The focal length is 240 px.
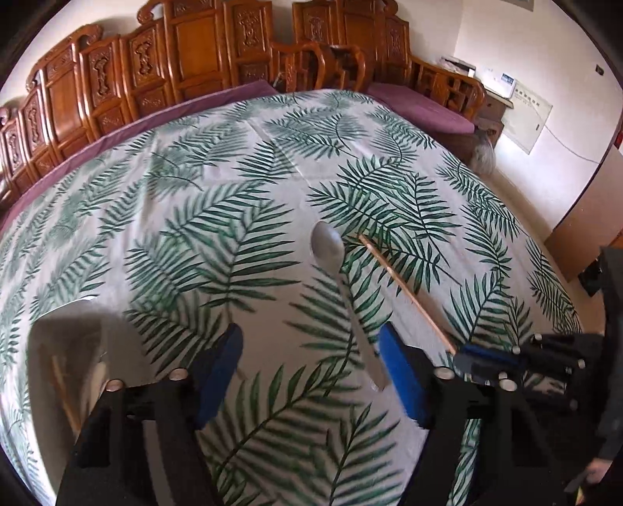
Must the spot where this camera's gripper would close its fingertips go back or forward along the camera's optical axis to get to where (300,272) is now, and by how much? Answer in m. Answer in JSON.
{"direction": "forward", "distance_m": 0.067}

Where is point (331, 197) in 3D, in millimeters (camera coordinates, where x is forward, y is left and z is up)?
(250, -22, 72)

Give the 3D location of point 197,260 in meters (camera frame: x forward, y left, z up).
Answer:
(0.198, 0.102, 0.004)

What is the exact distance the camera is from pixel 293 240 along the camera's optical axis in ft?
0.706

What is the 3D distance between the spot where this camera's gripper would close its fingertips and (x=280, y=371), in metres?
0.049

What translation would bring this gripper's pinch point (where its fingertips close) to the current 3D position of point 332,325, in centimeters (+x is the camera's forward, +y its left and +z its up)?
(4.3, -1.6, -1.1)

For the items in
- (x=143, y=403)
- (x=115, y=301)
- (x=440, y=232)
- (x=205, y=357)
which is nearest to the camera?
(x=143, y=403)

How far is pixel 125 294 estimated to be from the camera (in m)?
0.174

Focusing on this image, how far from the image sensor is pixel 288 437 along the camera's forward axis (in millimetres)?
128

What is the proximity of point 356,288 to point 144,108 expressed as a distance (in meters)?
1.173

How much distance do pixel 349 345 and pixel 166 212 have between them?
9.17 inches

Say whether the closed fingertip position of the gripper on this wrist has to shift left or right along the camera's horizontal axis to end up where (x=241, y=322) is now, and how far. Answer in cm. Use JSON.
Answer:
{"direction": "left", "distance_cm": 5.2}

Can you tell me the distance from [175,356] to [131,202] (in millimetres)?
219

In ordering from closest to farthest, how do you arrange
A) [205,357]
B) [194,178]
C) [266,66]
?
1. [205,357]
2. [194,178]
3. [266,66]

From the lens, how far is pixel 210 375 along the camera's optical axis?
0.079 m

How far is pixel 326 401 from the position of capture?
0.143 meters

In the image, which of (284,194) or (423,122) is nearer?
(284,194)

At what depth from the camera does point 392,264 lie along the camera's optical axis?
207 millimetres

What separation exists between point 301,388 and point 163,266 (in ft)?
0.529

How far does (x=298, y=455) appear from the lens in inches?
4.74

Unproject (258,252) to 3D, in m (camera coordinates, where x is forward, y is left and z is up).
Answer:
(0.207, 0.046, 0.011)

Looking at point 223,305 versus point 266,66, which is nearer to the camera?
point 223,305

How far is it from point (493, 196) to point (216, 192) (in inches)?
15.92

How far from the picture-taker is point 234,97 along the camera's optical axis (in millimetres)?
733

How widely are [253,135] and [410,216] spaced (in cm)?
25.9

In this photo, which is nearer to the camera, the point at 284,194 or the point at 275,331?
the point at 275,331

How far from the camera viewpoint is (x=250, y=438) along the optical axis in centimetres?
12.5
